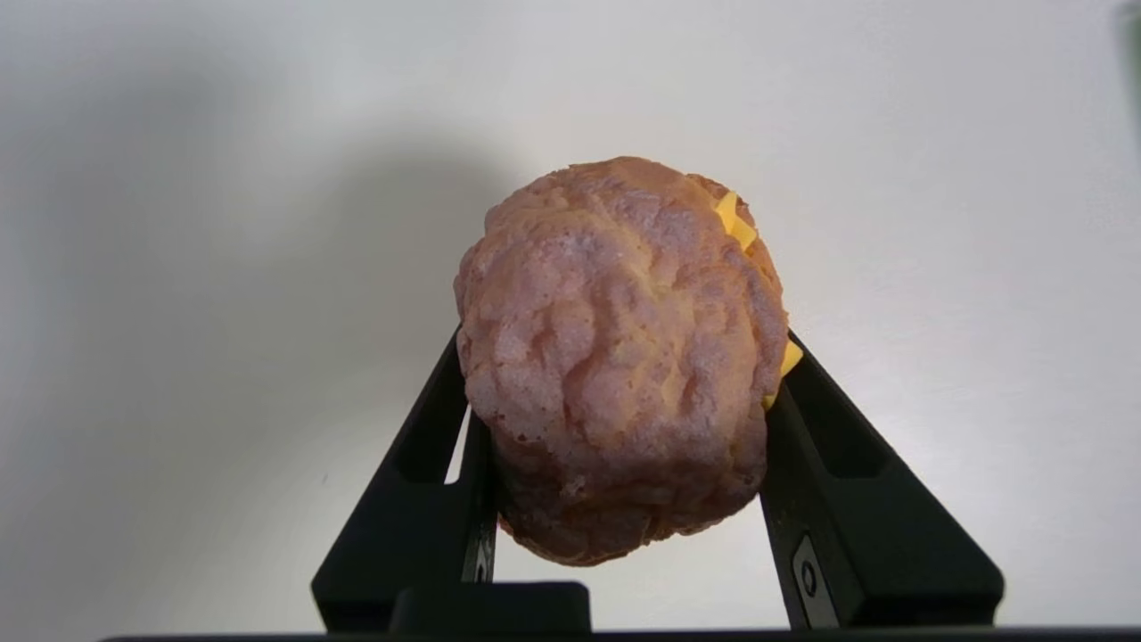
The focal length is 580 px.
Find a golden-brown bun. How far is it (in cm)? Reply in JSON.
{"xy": [624, 322], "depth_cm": 8.0}
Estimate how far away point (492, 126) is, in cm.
21.7
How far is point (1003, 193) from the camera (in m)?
0.23
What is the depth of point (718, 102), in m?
0.22
